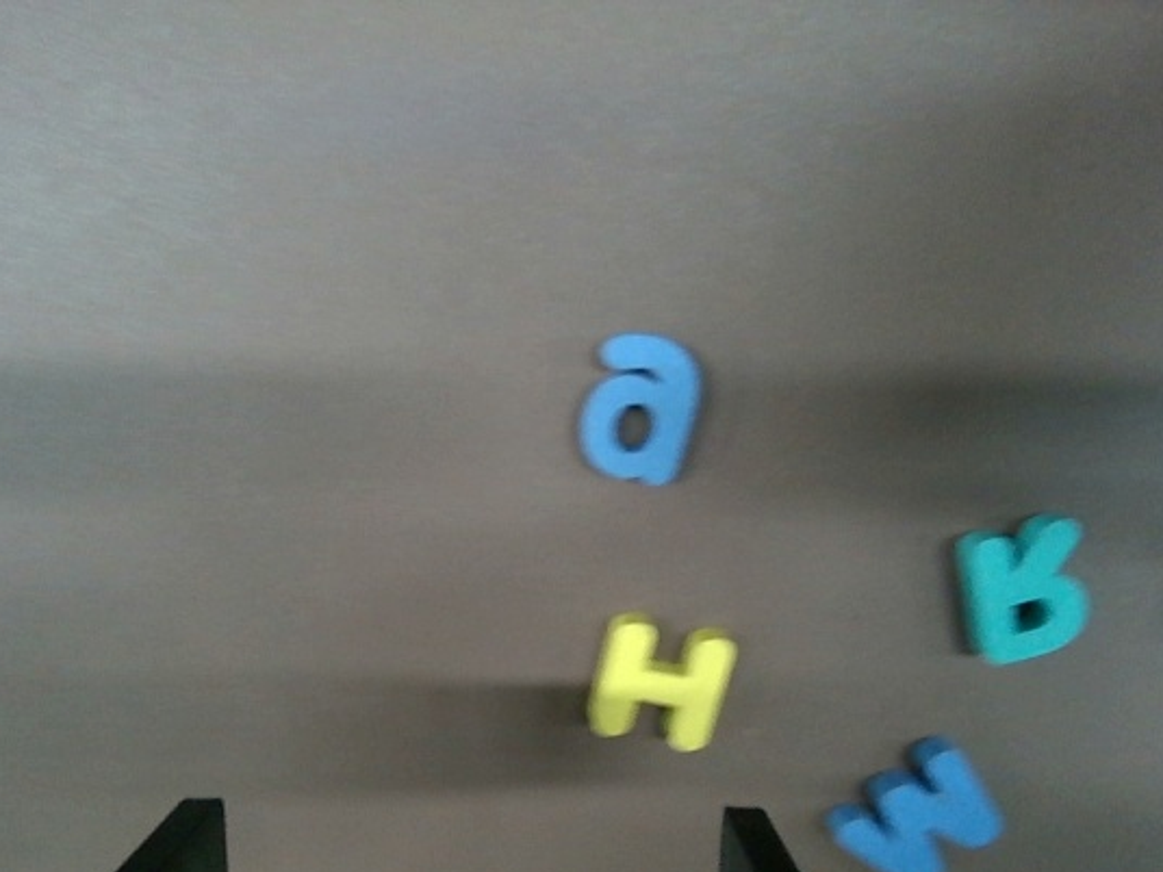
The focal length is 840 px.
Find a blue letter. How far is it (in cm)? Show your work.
Pixel: (658, 380)
Edge pixels: (620, 478), (660, 337)
Size in the image = √((660 - 620)² + (478 - 337)²) = 147 px
Real size ≈ 3.3 cm
Distance = focal length × real size / size in the image = 840 × 3.3 / 147 = 18.9 cm
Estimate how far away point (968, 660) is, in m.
0.216
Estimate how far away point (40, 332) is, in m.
0.194
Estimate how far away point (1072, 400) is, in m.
0.198
